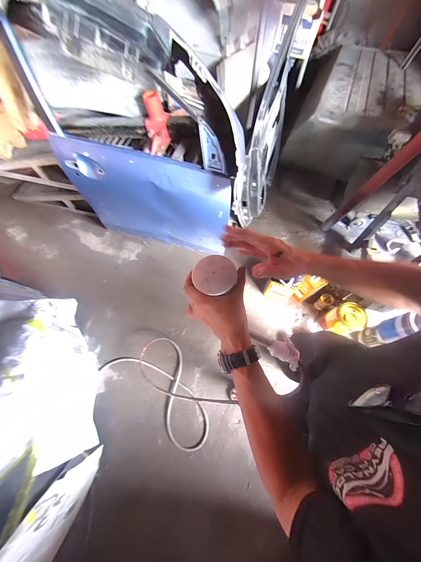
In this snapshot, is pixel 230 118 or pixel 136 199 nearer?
pixel 230 118

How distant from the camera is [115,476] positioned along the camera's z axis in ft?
3.61

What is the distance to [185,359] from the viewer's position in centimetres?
130.8

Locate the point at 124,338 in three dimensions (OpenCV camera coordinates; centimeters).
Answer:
(-61.1, 41.3, 142.0)

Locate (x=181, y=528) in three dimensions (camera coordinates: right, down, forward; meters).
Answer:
(-0.148, 1.245, 1.004)

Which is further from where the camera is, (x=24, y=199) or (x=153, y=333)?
(x=24, y=199)

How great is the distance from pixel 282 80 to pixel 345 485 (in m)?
2.00

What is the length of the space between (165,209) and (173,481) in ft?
5.19

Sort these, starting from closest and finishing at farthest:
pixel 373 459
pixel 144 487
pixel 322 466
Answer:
pixel 373 459
pixel 322 466
pixel 144 487

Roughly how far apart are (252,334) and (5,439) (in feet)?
2.46

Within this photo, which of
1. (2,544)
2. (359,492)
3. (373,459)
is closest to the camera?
(359,492)

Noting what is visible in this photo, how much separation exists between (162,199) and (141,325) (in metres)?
0.89

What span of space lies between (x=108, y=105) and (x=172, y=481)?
2.07 metres

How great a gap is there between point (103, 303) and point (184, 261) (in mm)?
690

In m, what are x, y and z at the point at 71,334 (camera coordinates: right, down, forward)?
(-0.706, 0.269, 1.009)

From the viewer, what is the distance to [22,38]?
35.28 inches

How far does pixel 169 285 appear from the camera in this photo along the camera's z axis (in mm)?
1578

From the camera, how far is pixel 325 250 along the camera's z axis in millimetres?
1588

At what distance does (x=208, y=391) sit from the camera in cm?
125.3

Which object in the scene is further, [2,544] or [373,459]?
[2,544]

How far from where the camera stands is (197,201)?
1206mm

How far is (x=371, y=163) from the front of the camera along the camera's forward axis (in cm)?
119.1

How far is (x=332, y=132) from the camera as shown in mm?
1494
